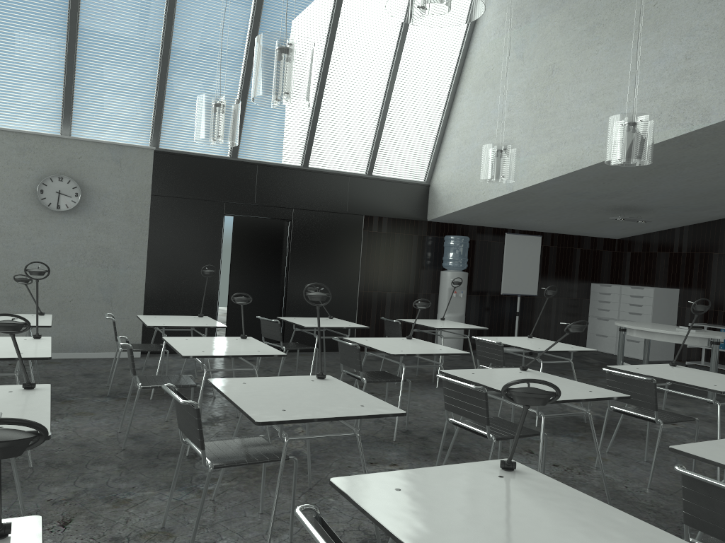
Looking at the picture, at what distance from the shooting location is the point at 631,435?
5246mm

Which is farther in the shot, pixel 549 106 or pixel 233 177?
pixel 233 177

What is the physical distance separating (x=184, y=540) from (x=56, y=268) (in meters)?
5.14

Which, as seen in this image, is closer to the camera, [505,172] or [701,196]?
[505,172]

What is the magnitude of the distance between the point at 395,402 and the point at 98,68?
5.05 metres

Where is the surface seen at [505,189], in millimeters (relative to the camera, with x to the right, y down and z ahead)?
(1798, -1039, 7912)

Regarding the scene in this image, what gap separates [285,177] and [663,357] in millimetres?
6614

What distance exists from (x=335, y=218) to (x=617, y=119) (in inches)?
179

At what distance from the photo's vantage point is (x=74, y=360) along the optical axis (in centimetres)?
714

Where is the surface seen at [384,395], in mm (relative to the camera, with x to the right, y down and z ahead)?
(221, 1232, 6227)

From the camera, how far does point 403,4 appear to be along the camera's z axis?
8.00 ft

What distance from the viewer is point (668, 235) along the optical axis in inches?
408

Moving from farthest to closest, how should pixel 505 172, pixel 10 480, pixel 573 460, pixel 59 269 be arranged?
pixel 59 269, pixel 505 172, pixel 573 460, pixel 10 480

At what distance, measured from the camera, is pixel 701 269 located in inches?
386

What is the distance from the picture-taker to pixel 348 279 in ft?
29.5

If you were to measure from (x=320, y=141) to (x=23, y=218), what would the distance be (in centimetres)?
377

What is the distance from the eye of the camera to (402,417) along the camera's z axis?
539cm

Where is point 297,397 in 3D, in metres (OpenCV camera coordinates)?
(-0.31, 0.60, 2.99)

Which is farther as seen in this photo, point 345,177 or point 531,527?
point 345,177

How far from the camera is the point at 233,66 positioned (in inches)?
306

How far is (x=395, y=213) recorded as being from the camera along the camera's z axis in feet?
30.4

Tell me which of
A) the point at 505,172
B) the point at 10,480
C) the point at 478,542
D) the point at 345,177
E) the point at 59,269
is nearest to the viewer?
the point at 478,542

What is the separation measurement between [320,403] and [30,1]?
6.16 m
